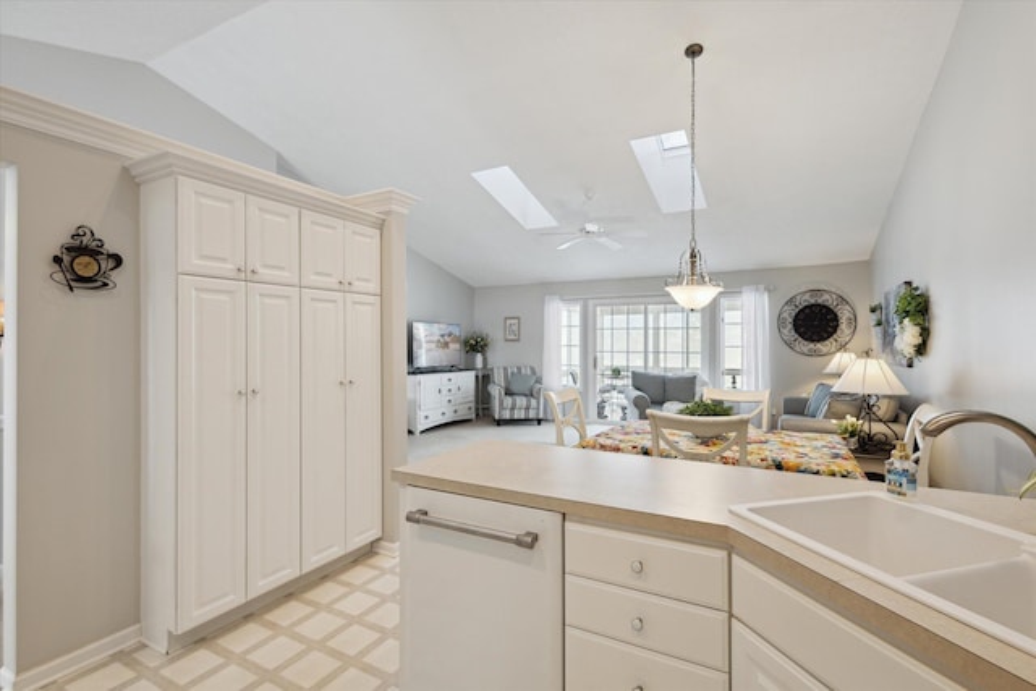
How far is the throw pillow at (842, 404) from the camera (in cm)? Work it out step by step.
Endpoints: (825, 406), (861, 406)
Real span: about 32.8 cm
Span in pixels = 861 - 825 = 36 px
Focal length: about 480 px
Distance = focal length * real span / span in pixels = 480 * 32.8 / 36 = 437.3 cm
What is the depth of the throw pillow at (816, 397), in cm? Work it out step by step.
Endpoints: (824, 382), (812, 417)
Real span: about 41.4 cm
Span in pixels = sqrt((824 - 812)^2 + (417 - 382)^2) = 37 px
Distance = focal length * real span / span in pixels = 480 * 41.4 / 37 = 537.1 cm
